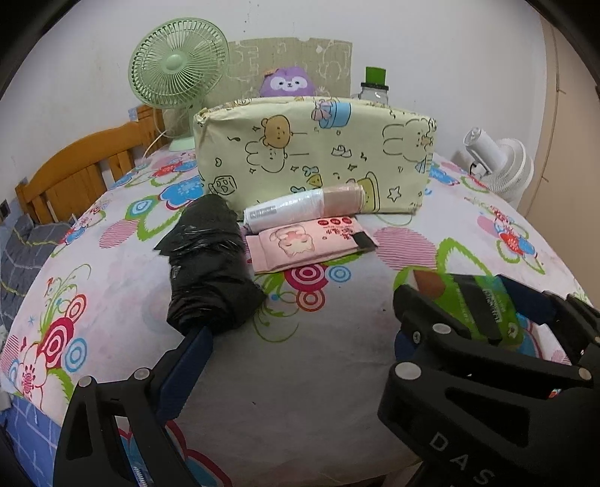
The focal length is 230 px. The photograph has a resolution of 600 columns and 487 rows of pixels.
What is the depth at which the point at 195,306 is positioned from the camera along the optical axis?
0.101 m

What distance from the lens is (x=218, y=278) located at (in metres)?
0.110

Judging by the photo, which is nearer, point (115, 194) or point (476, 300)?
point (476, 300)

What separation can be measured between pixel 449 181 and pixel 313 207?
269 millimetres

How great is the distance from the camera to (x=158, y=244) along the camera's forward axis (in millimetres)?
167

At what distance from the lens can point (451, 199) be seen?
0.246 m

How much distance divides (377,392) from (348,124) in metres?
0.168

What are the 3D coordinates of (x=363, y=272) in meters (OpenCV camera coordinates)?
(0.041, 0.007, 0.152)

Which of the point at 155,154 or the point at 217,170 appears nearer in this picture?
the point at 217,170

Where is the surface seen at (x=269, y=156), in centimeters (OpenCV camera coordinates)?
(-2.4, -7.7, 15.5)

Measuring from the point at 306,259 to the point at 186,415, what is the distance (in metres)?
0.117

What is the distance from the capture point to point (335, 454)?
0.072 m

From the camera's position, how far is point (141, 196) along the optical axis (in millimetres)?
258

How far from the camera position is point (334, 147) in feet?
0.508

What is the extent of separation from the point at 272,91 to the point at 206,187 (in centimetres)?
44.9

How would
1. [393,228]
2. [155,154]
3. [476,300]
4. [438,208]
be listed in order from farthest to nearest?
[155,154]
[438,208]
[393,228]
[476,300]

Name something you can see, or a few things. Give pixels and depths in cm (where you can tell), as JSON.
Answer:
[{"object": "green fan", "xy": [178, 71]}, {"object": "green tissue pack", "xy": [484, 311], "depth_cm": 9.5}, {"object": "black plastic roll", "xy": [210, 262], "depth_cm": 11.3}, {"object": "yellow cartoon-print fabric box", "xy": [315, 157], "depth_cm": 15.9}, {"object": "purple plush toy", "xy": [287, 81], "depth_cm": 44.1}, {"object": "pink tissue pack", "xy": [304, 244], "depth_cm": 15.9}]

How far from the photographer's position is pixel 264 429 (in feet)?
0.266
